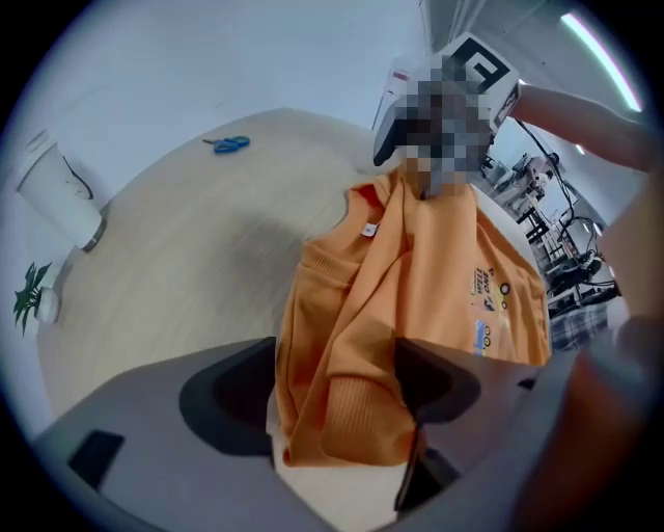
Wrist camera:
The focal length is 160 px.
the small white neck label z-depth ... 6 inches
